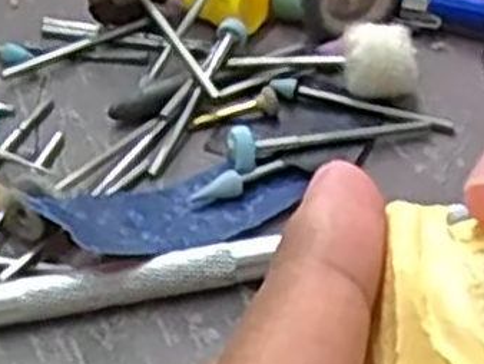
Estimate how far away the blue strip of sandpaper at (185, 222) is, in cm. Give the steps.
Edges: (30, 211), (308, 175)
True size ≈ 5.6 cm
Size in pixels = √((308 - 30)² + (211 - 175)²) = 280 px
Focal length ≈ 1050 px
Distance = focal length × true size / size in pixels = 1050 × 5.6 / 280 = 21.0 cm
